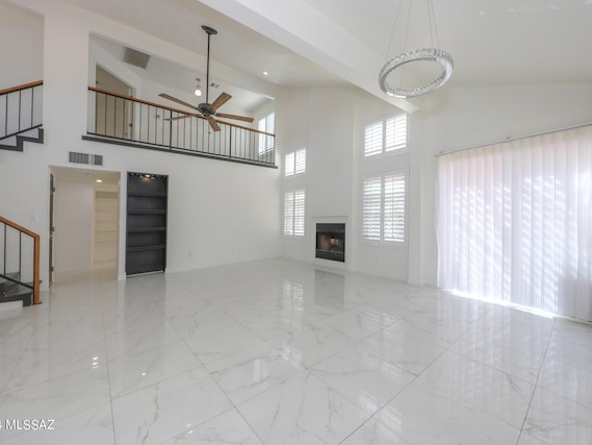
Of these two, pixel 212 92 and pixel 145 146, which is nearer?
pixel 145 146

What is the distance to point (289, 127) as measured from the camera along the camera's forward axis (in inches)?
333

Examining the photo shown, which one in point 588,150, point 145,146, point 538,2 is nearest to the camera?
point 538,2

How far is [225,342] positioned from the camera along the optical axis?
2664mm

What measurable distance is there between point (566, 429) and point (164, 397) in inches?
109

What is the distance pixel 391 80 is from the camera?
13.2ft

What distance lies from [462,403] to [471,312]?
2.28 metres

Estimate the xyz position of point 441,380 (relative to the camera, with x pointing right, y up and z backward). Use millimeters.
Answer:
(1237, -1342, -2060)

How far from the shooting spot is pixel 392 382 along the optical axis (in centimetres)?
202

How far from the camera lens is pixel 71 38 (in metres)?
4.97

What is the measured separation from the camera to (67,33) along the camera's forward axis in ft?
16.2

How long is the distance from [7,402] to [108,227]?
653 centimetres

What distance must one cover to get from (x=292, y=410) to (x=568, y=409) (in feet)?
6.66

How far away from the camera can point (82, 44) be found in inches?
199

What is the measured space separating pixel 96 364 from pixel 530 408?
11.8ft

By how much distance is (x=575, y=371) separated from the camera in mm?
2239

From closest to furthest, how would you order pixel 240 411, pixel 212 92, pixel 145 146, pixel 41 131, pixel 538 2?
pixel 240 411
pixel 538 2
pixel 41 131
pixel 145 146
pixel 212 92

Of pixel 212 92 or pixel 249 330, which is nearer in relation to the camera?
pixel 249 330

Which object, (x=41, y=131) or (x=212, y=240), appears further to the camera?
(x=212, y=240)

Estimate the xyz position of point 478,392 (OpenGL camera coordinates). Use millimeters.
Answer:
(1451, -1350, -1932)

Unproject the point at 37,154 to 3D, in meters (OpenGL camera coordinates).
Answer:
(-4.91, 1.29, -4.64)

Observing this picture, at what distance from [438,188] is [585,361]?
10.2 ft

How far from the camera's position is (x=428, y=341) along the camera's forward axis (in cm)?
274
